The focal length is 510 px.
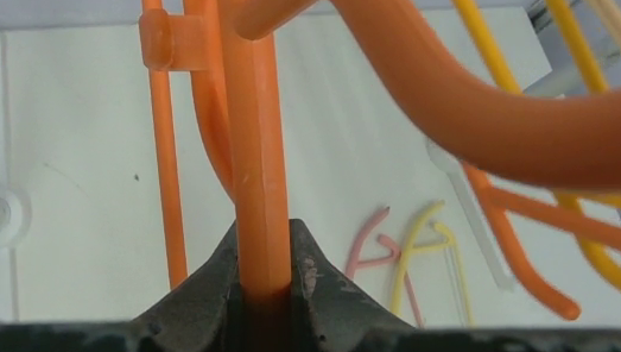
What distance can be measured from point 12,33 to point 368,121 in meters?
0.40

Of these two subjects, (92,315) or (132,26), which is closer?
(92,315)

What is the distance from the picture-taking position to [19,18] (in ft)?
1.58

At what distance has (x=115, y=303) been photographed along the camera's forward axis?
0.45 m

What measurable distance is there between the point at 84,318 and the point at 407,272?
1.098 ft

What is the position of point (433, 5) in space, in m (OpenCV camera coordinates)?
(0.169, -0.236, 0.715)

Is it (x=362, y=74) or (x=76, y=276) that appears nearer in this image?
(x=76, y=276)

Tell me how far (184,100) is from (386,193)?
0.25 metres

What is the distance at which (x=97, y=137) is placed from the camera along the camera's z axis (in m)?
0.49

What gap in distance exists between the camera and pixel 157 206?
1.620 ft

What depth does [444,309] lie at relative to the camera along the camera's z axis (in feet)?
1.91

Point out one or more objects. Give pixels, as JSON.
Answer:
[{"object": "orange hanger", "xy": [258, 113]}]

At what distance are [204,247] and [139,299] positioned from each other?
0.253 ft

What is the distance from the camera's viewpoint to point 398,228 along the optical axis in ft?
1.94

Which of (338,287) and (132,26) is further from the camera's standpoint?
(132,26)

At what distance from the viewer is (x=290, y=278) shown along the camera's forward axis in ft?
0.32

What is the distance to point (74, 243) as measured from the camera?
453mm

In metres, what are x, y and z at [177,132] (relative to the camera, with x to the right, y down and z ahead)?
(-0.139, -0.045, 0.523)
